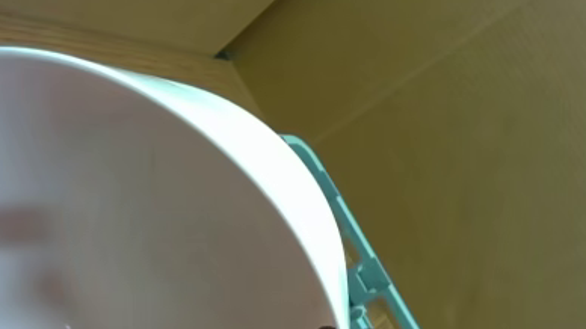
Depth of point (497, 178) from the viewer?
551 millimetres
What's the camera's distance to point (420, 14)?
580 millimetres
Work out how much farther point (197, 6) lies from the camera than point (260, 275) does.
422 millimetres
Please verify whether the lens is less than 300 millimetres from point (298, 61).
no
Where along the depth axis is point (384, 257), counting from the camera?
627 millimetres
Range to point (257, 24)?
691 millimetres
What distance is there between point (497, 178) and point (260, 275)?
481 millimetres
How far is point (420, 14) to point (384, 257)?
307 millimetres
